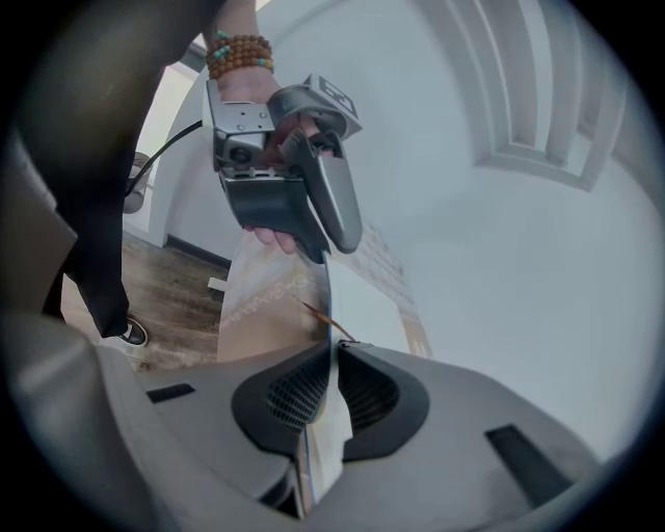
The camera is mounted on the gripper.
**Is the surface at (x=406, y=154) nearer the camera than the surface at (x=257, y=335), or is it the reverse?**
The surface at (x=257, y=335) is the nearer one.

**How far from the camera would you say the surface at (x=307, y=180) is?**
The depth is 11.7 cm.

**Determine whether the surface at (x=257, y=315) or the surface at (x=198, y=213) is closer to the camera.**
The surface at (x=257, y=315), by the look of it.

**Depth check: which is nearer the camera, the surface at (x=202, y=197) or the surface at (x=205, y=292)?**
Should be the surface at (x=202, y=197).

